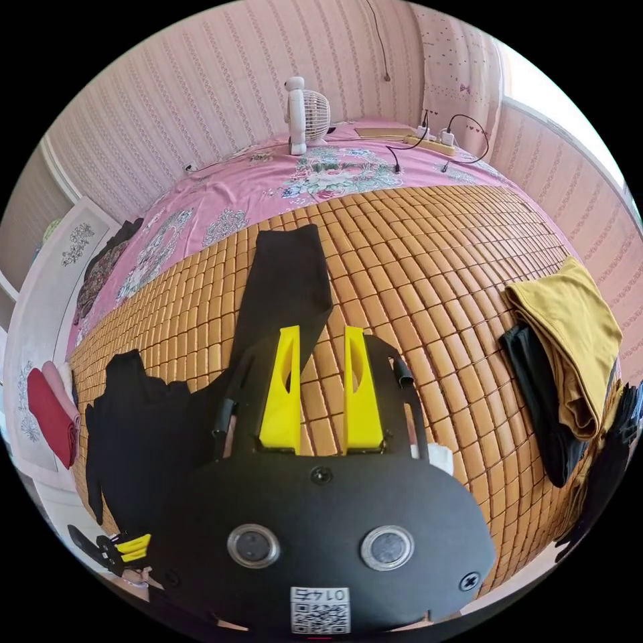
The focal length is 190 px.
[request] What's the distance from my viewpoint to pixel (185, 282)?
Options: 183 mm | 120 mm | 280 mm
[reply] 280 mm
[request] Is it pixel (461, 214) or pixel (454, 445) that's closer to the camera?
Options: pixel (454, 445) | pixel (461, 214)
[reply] pixel (454, 445)
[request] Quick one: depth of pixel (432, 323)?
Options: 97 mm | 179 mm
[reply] 179 mm
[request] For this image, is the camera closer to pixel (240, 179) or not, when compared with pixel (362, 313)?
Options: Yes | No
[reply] No
